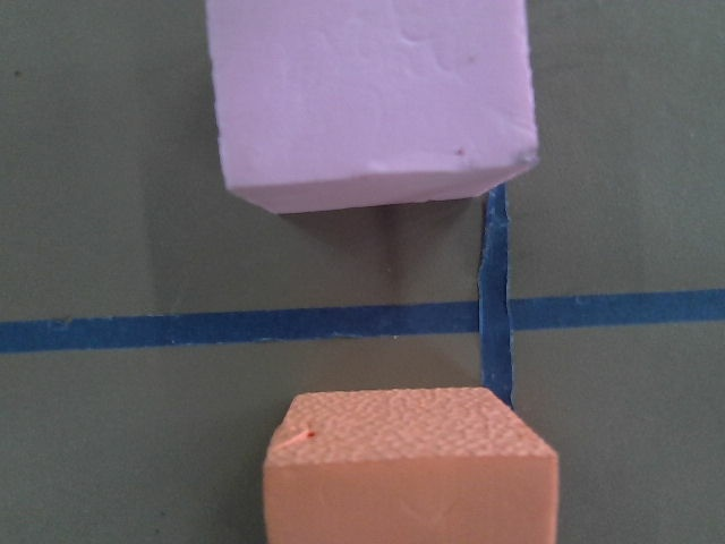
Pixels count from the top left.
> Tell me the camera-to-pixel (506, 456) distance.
about 101 millimeters
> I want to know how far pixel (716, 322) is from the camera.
about 164 millimeters
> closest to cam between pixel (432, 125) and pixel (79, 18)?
pixel (432, 125)
